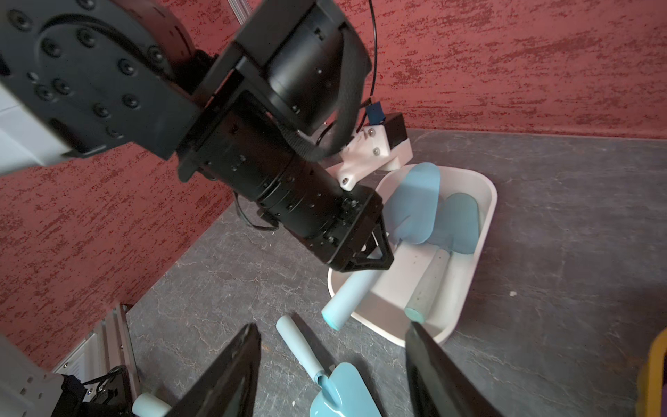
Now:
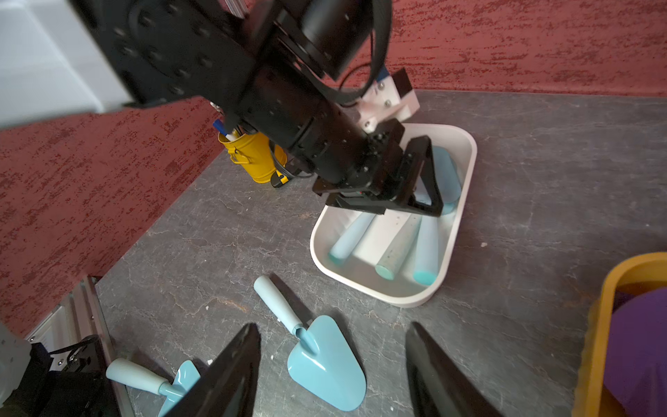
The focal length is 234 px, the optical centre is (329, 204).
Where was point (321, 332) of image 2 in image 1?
[343, 380]
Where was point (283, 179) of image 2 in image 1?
hidden
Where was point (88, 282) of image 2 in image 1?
[119, 310]
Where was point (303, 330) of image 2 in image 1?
[325, 378]
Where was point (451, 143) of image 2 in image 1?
[469, 186]
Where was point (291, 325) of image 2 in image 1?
[312, 371]
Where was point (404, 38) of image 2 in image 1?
[421, 85]
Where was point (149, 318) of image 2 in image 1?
[175, 351]
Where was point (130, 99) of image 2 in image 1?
moved
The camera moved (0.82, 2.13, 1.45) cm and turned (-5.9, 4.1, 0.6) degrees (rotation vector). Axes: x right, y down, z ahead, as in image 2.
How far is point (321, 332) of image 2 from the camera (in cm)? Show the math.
Match in image 1: (343, 380)
Lens distortion: small, but non-square pixels can throw off triangulation
Depth ≈ 28.0 cm
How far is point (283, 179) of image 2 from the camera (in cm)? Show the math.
Match in image 1: hidden, so can't triangulate
Depth ≈ 48.1 cm
